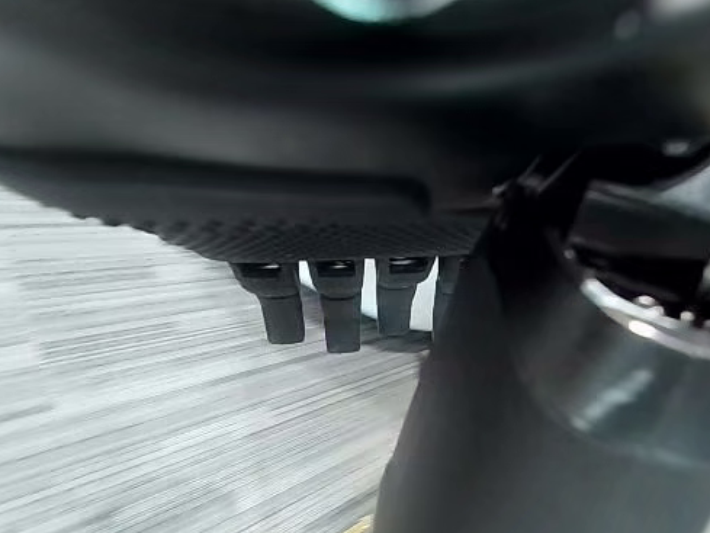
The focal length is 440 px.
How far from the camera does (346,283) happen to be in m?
0.13

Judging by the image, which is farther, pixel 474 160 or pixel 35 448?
pixel 35 448

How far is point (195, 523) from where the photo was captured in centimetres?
62.0

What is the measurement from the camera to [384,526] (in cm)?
8.0

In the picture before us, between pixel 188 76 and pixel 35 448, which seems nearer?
pixel 188 76

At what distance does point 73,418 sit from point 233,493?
9.64 inches

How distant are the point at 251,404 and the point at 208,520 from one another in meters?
0.18

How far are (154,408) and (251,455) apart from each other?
16.4 centimetres

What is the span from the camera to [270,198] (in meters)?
0.06

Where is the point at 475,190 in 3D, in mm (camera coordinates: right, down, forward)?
(17, -10, 60)

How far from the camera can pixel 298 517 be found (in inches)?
27.00

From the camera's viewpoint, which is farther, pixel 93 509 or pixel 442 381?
pixel 93 509

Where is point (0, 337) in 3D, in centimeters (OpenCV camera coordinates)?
(-47.9, 9.8, 62.5)

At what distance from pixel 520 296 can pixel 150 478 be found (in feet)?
2.33

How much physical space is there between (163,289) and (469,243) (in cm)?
75.4

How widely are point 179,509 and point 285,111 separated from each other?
0.72 m

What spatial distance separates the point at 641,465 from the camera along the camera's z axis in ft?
0.16

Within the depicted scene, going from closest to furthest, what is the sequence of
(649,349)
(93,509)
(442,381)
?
(649,349) → (442,381) → (93,509)

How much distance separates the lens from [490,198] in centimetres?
6.2

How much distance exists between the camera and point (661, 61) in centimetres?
4.4

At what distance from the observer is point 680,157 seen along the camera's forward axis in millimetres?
54

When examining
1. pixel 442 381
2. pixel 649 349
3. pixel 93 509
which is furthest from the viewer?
pixel 93 509

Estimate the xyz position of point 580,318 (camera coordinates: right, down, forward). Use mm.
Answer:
(26, 6, 49)
